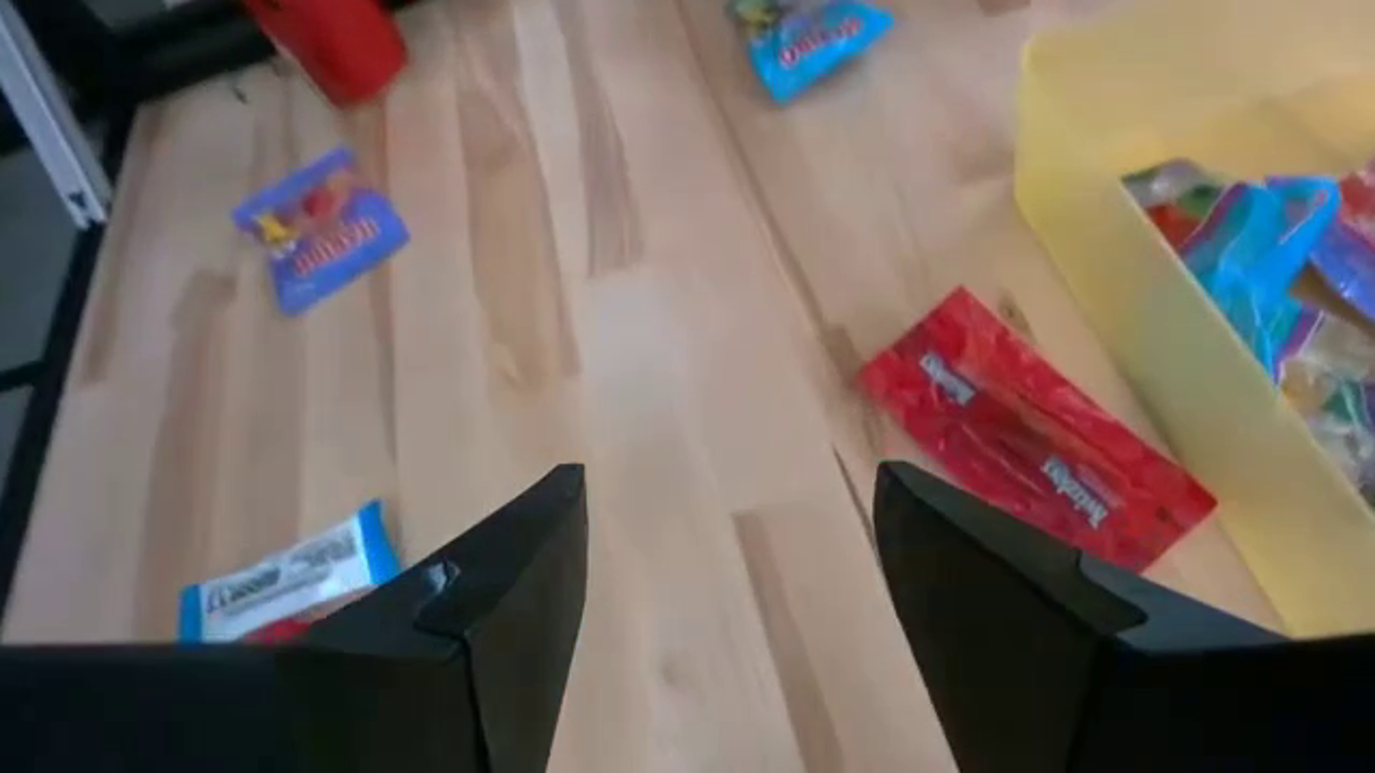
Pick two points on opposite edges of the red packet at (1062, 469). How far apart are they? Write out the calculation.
True size ≈ 10.8 cm
Endpoints: (903, 338), (1161, 551)
Apparent size = √((1161 - 903)² + (551 - 338)²) = 335 px
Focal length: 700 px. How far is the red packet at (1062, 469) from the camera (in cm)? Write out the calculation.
Depth = focal length · true size / apparent size = 700 · 10.8 / 335 = 22.6 cm
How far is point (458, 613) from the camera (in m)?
0.062
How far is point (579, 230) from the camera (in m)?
0.339
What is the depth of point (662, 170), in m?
0.346
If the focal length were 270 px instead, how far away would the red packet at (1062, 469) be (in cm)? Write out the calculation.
Depth = focal length · true size / apparent size = 270 · 10.8 / 335 = 8.7 cm
